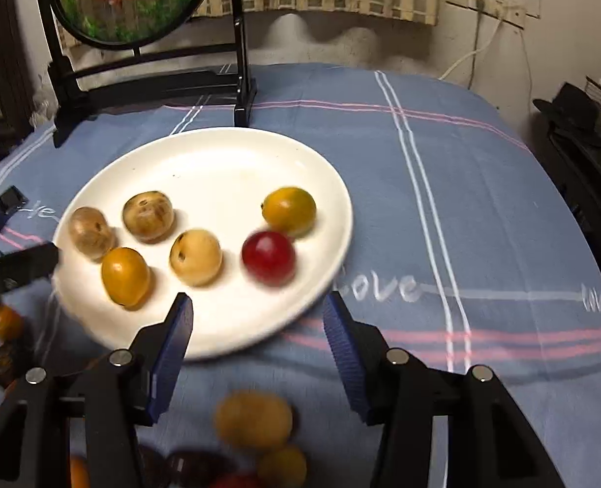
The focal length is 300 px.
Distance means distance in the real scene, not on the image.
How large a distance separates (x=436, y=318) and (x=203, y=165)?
263mm

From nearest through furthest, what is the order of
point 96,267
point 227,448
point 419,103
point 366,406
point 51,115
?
point 366,406
point 227,448
point 96,267
point 419,103
point 51,115

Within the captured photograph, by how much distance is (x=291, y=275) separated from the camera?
0.213 m

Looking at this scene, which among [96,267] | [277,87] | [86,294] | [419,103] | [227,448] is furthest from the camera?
[277,87]

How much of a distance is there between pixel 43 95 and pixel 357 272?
5.527 feet

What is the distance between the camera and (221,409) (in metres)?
0.135

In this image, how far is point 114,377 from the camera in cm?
6.2

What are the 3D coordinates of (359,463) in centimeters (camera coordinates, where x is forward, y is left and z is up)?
(13.7, -3.8, -12.5)

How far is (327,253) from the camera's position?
0.695 feet

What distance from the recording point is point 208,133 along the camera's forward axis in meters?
0.305

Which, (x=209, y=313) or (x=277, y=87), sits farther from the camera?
(x=277, y=87)

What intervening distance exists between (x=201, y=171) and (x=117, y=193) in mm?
93

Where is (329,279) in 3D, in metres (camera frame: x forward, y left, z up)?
(0.184, -0.018, -0.022)

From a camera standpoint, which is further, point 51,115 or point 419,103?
point 51,115

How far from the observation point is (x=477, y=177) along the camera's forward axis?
291mm

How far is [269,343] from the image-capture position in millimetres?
188

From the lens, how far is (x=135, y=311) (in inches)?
7.53

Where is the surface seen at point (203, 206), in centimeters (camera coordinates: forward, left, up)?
(26.6, 8.9, 3.4)

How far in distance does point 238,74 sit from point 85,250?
33.0 centimetres

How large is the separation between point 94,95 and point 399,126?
1.640 feet

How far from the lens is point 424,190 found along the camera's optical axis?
0.912 ft

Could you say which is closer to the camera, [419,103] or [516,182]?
[516,182]

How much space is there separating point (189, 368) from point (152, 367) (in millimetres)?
115
